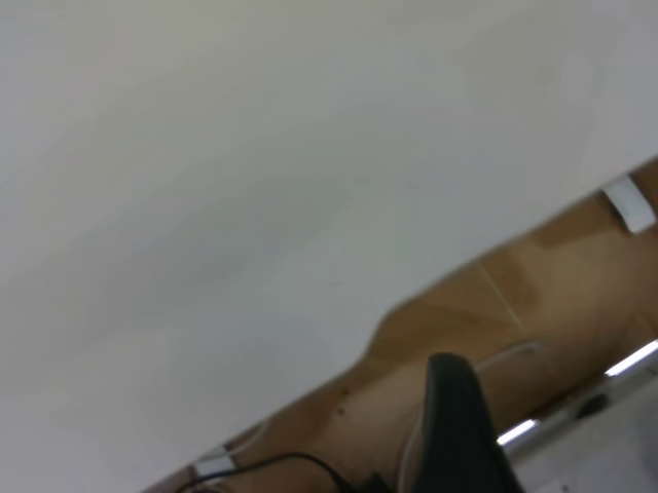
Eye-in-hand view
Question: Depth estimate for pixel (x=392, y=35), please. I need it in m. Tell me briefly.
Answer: The distance from the camera to pixel (x=392, y=35) is 0.53 meters.

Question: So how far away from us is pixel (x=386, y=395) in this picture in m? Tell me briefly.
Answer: The scene depth at pixel (x=386, y=395) is 1.29 meters.

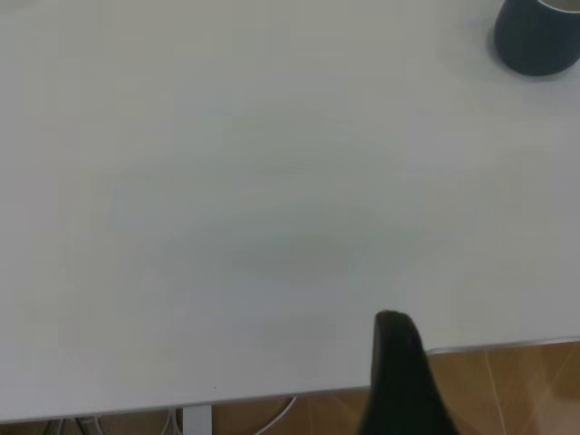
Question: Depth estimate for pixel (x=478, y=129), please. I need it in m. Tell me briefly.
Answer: The distance from the camera to pixel (x=478, y=129) is 0.55 meters.

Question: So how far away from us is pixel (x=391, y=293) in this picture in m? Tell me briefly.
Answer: The scene depth at pixel (x=391, y=293) is 0.48 meters.

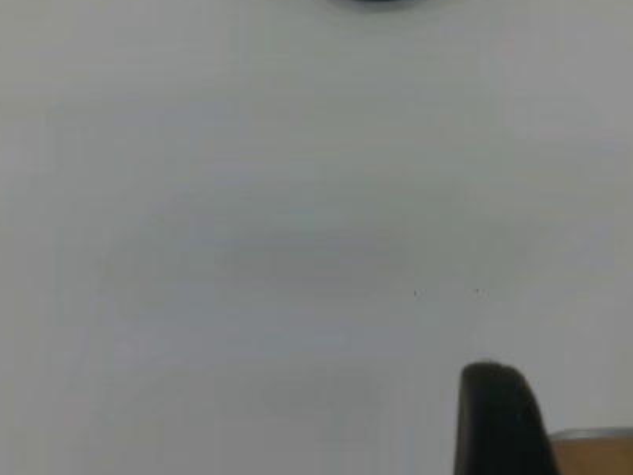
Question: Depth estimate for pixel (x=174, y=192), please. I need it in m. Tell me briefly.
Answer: The distance from the camera to pixel (x=174, y=192) is 0.51 meters.

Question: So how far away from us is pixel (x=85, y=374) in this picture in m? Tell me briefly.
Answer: The scene depth at pixel (x=85, y=374) is 0.47 meters.

